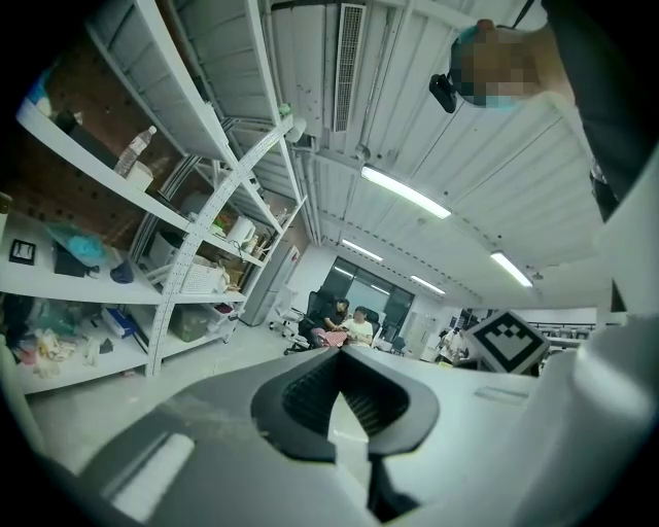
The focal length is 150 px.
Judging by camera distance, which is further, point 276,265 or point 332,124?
point 276,265

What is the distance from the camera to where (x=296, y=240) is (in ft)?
12.957

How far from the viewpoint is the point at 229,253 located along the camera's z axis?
1422 millimetres

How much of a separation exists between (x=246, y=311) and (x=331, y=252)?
3248mm

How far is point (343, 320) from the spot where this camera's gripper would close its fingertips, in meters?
2.421

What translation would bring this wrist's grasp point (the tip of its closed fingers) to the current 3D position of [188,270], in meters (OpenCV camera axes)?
(-0.838, -0.038, 0.589)

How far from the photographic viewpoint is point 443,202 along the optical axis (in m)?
1.800

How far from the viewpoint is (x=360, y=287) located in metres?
4.697

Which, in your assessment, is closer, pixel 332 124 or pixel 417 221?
pixel 332 124

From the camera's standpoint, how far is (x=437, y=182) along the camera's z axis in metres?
1.598

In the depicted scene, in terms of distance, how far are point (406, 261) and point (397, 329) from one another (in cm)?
225.2

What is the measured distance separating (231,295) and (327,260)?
370.6 centimetres

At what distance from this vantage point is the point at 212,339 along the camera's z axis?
1.092 metres

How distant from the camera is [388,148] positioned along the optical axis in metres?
1.518

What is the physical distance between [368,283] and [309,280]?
1.802 m

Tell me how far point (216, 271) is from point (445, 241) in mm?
3284

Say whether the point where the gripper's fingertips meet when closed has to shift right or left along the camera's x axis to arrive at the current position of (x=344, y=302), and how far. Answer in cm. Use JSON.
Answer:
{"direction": "right", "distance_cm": 14.0}

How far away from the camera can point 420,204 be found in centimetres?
162.1

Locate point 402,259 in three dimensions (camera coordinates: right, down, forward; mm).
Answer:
(1654, -189, 3655)

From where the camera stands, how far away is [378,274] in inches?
190.61

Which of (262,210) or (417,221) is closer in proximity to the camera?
(262,210)

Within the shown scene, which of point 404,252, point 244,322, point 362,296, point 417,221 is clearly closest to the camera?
point 244,322

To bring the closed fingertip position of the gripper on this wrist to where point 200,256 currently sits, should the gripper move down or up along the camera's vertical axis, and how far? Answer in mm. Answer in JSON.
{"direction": "up", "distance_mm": 136}

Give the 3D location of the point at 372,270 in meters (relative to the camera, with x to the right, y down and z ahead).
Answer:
(1.190, 0.084, 4.866)

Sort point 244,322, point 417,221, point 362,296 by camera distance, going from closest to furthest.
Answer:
point 244,322 → point 417,221 → point 362,296

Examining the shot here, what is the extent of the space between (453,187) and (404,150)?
760 millimetres

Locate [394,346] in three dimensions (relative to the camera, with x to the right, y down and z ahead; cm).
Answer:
(180.4, 237.1, 422.9)
